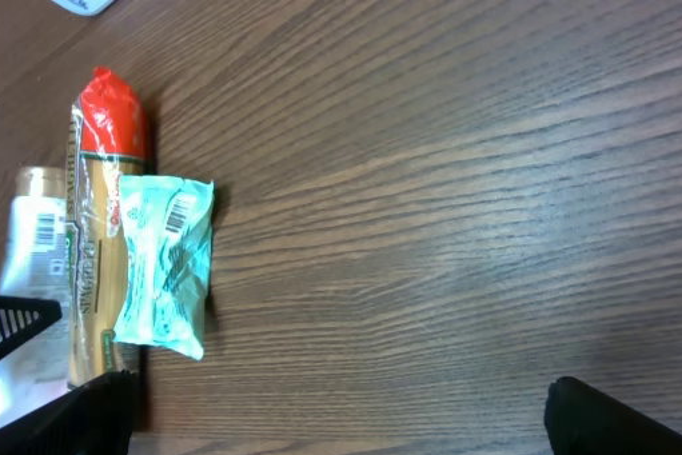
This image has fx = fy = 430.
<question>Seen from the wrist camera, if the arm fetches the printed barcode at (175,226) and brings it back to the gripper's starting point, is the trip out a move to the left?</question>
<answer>yes</answer>
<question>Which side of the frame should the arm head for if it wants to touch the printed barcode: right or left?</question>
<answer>left</answer>
